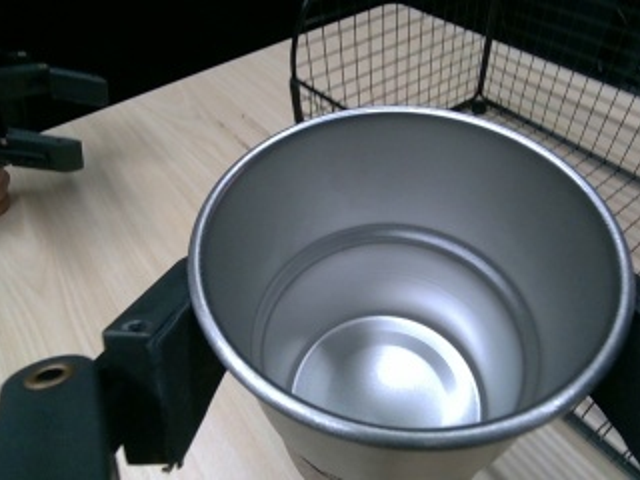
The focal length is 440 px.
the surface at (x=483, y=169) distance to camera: 9.6 cm.
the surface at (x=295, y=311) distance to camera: 11.9 cm.
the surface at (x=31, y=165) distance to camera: 29.9 cm.
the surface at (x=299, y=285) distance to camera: 11.6 cm.
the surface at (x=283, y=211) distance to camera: 9.9 cm.
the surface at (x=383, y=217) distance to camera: 11.5 cm.
